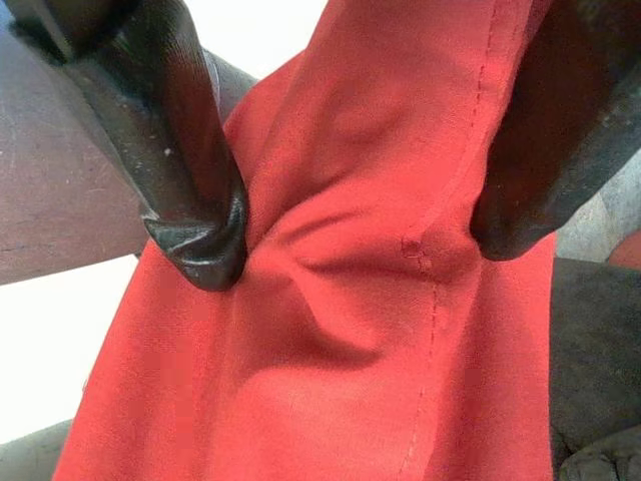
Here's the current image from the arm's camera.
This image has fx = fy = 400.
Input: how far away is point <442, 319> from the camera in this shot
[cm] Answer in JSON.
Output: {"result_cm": 7.5}
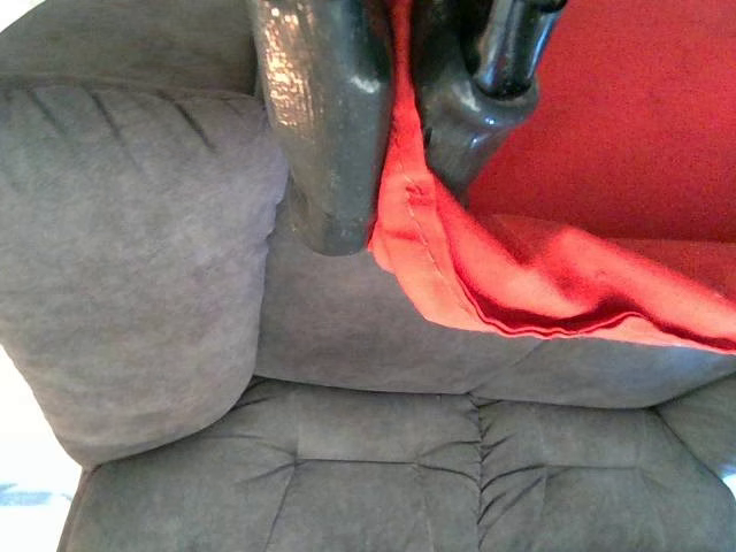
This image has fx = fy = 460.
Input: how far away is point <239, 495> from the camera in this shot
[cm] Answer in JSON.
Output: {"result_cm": 71.6}
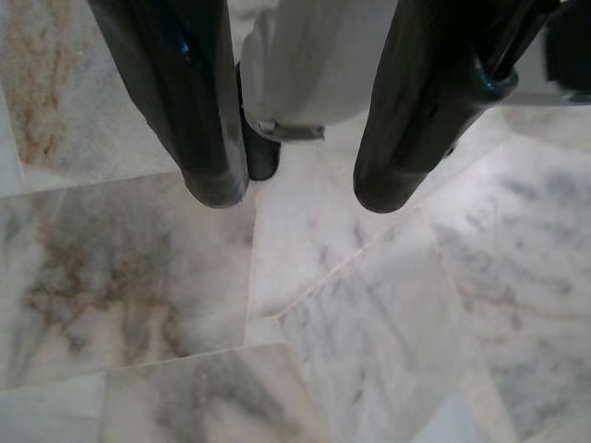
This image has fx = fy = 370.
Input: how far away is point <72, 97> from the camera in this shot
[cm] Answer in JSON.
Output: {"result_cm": 57.2}
